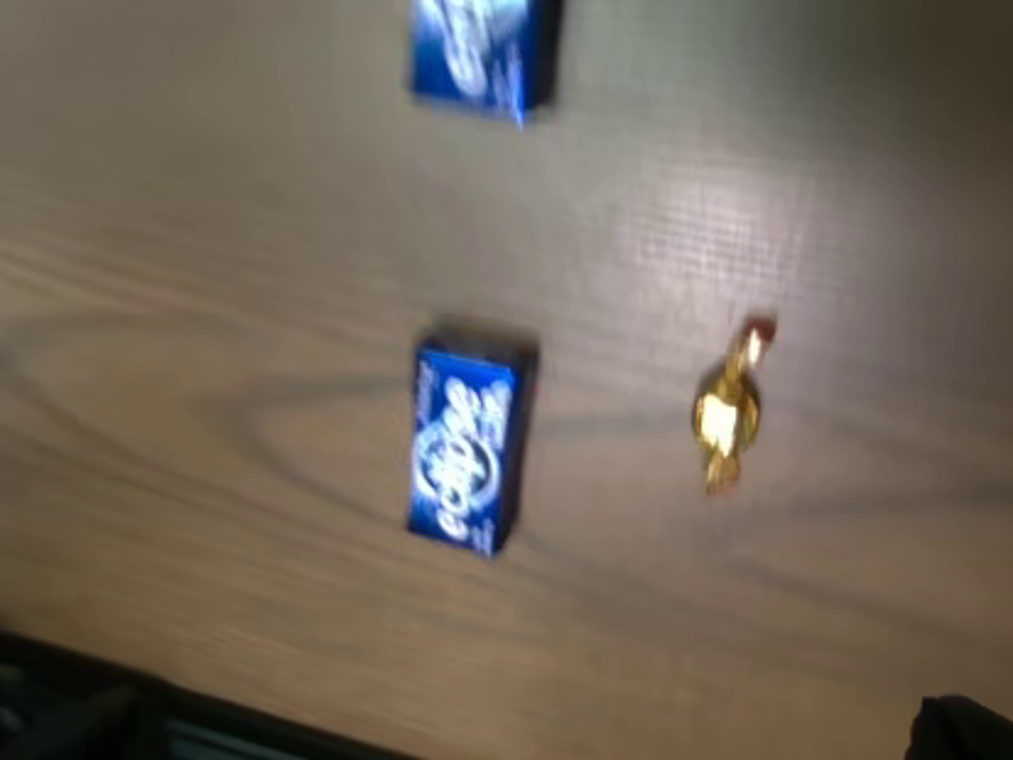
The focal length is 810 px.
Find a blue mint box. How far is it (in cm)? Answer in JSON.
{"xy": [481, 38], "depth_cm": 21.4}
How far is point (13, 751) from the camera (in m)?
0.075
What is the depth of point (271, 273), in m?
0.286
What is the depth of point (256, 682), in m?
0.386
